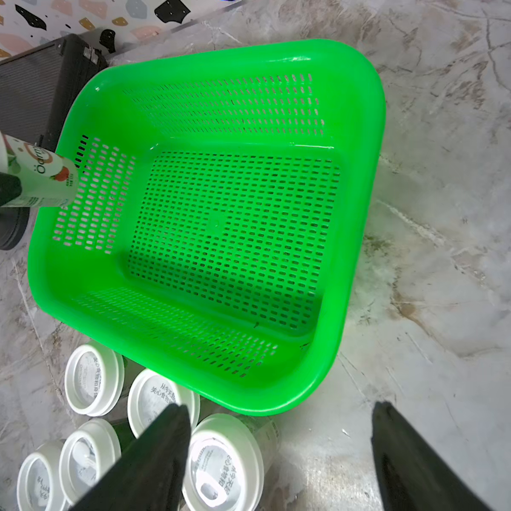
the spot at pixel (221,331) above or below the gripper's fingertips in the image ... Above.
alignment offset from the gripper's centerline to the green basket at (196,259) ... Left 10 cm, down 8 cm.
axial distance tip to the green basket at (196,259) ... 25 cm.
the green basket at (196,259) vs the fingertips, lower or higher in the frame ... Higher.
